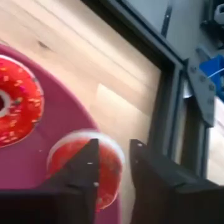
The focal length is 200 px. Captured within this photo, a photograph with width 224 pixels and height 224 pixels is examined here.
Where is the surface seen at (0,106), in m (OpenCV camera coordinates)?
(-0.058, -0.003, 0.101)

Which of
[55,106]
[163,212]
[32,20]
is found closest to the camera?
[163,212]

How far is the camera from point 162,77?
230 millimetres

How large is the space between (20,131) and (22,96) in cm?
1.9

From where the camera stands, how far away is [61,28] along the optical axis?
16.1 cm

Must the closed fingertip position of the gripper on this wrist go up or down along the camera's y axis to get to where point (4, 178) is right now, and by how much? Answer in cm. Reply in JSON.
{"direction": "down", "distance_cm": 1.8}

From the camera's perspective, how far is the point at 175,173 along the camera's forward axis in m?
0.069

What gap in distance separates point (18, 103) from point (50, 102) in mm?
21

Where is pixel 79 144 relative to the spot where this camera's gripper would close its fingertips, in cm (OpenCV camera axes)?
(-2.1, -0.2, 0.1)

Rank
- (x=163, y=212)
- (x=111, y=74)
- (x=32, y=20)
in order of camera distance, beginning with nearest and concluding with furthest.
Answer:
(x=163, y=212) → (x=32, y=20) → (x=111, y=74)

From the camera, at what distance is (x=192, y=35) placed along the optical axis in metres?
2.146

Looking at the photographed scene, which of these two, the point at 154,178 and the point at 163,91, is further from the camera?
the point at 163,91

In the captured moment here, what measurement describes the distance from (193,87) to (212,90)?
45 mm

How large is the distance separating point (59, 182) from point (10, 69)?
0.070 m

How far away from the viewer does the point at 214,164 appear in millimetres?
273

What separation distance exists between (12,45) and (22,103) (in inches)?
2.15

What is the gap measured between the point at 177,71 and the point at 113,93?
0.085m

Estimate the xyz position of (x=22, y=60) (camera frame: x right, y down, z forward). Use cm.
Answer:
(-6.0, -3.4, 13.0)

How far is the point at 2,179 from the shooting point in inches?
4.32

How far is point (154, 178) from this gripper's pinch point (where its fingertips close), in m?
0.037

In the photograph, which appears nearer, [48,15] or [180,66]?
[48,15]

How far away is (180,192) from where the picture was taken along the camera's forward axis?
5.9cm

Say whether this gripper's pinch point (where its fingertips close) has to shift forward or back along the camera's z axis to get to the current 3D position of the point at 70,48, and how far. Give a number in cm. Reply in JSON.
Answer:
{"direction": "forward", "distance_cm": 5.3}

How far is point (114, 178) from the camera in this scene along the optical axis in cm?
11.2

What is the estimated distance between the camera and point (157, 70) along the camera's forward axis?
23.0 centimetres

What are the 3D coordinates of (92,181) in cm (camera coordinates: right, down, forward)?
(-0.6, 2.2, 6.5)

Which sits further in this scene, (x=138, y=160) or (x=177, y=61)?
(x=177, y=61)
